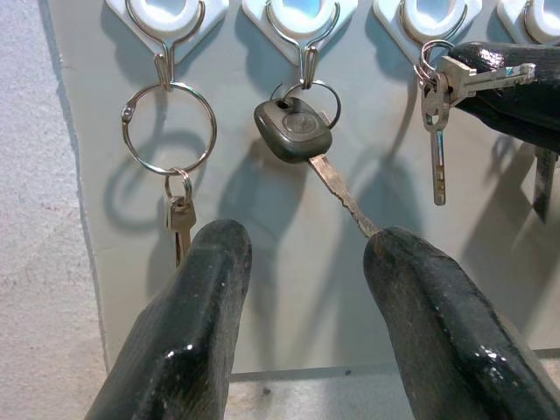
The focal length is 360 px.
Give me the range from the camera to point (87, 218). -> 17.8 centimeters.
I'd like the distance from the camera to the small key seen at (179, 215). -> 16.9 centimeters.
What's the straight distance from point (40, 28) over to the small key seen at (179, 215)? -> 10.2 centimeters.
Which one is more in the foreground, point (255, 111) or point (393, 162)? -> Point (255, 111).
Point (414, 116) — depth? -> 17.6 centimeters.
